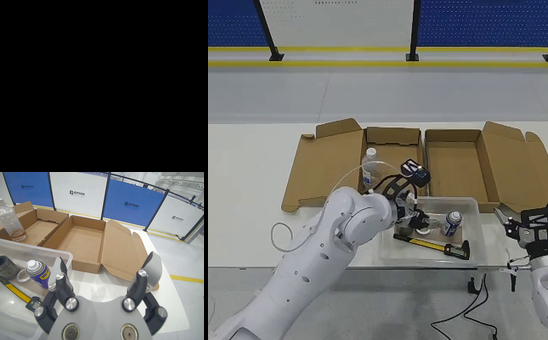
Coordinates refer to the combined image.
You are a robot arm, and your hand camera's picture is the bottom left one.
depth to the point at column 95, row 188: 1.843 m.
the point at column 47, row 225 camera distance: 0.452 m.
the point at column 113, row 269 observed depth: 0.256 m.
the point at column 159, row 246 camera distance: 1.890 m.
camera-to-point at column 180, row 242 distance: 2.281 m.
